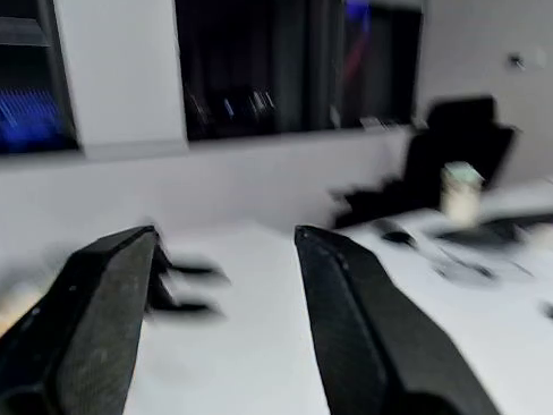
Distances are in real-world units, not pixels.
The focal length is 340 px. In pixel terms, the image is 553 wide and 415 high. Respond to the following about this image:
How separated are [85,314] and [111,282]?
0.036 feet

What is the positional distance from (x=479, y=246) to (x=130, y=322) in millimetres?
963

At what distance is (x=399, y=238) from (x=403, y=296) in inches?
36.47

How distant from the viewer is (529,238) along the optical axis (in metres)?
0.886

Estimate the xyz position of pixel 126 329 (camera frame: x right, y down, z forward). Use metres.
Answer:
(-0.035, 0.028, 0.077)

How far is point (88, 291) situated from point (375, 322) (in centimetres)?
5.3

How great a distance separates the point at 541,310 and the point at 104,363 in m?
0.738

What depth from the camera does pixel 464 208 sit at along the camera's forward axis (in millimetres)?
1082

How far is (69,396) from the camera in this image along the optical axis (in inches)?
2.11

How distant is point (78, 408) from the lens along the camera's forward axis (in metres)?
0.056

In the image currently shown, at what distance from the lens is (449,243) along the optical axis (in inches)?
36.10

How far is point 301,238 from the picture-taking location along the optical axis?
0.320 ft

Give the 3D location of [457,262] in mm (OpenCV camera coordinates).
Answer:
(395, 122, 807)

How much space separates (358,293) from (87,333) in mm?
51

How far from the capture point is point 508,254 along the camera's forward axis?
2.760ft

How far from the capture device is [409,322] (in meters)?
0.063

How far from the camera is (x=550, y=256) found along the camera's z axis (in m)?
0.829

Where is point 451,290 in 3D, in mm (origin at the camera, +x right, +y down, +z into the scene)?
(329, 158, 691)
